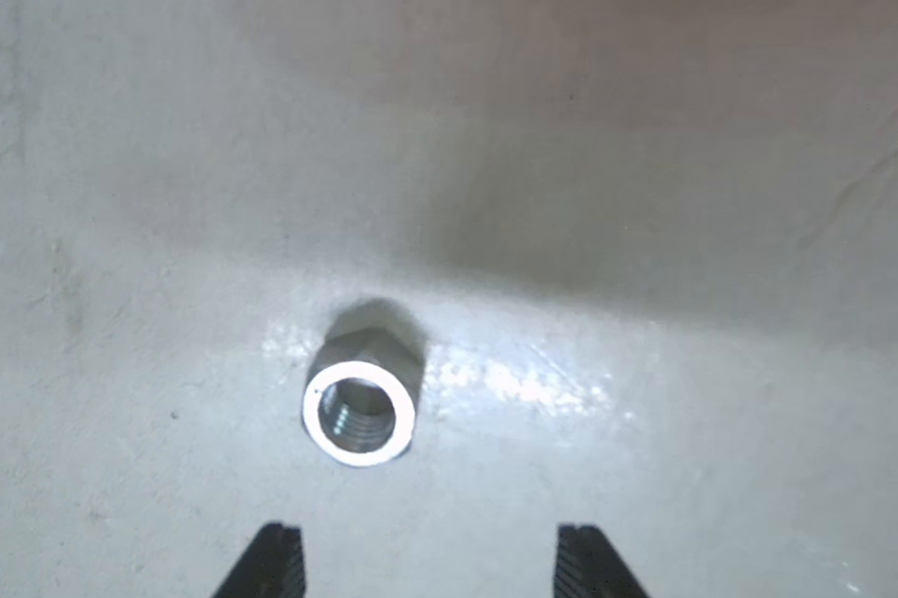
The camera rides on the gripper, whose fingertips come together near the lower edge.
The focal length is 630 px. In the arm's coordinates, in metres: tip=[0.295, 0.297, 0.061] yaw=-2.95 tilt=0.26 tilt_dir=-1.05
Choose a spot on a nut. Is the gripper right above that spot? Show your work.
Nut: pixel (360, 412)
Going straight down, the gripper lands at: (451, 400)
Offset right in the image ≈ -0.020 m
Offset up in the image ≈ -0.001 m
Image right, in the arm's axes = (cos(yaw), sin(yaw)) = (cos(-2.95), sin(-2.95)) = (-0.982, -0.190)
Image up, in the arm's axes = (-sin(yaw), cos(yaw)) = (0.190, -0.982)
Move = offset right × image right + offset up × image up = -0.020 × (-0.982, -0.190) + (-0.001) × (0.190, -0.982) = (0.019, 0.005) m
New position = tip + move = (0.295, 0.297) + (0.019, 0.005) = (0.314, 0.302) m
Length of the move = √(0.019² + 0.005²) = 0.01965 m
Lined up (within 0.02 m)? 0.01965 < 0.02, so yes
